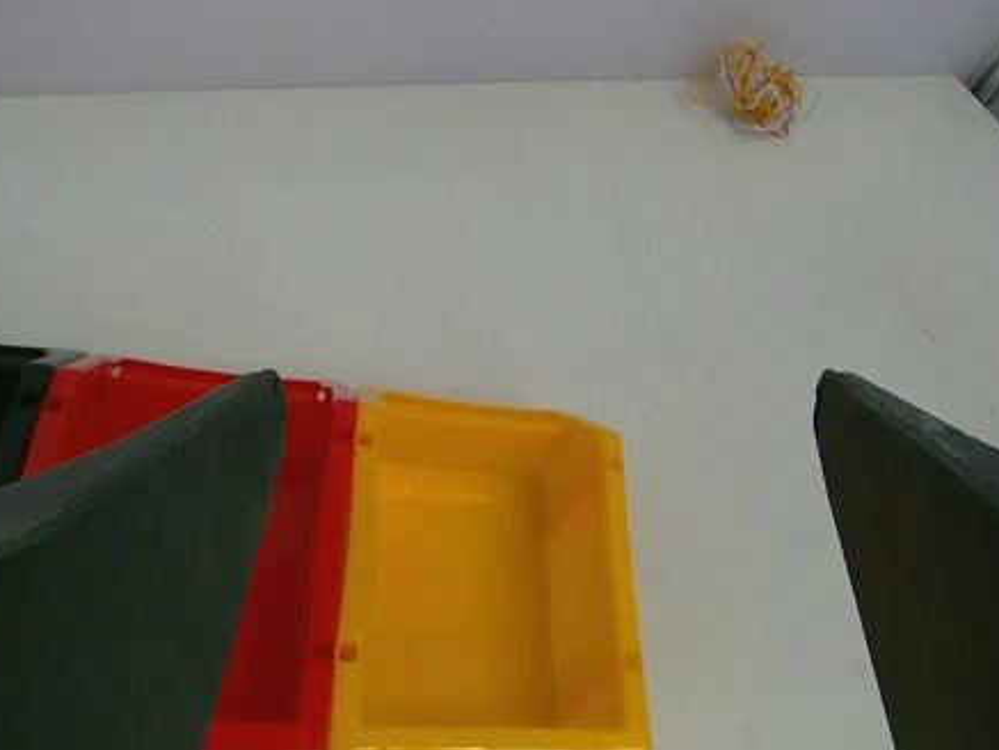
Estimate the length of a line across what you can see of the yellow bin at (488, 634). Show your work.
Physical span ≈ 11.6 cm
Edges: (345, 582), (631, 589)
Apparent span = √((631 - 345)² + (589 - 582)²) = 286 px
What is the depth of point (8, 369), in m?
0.385
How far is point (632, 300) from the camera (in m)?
0.582
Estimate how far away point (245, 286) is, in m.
0.499
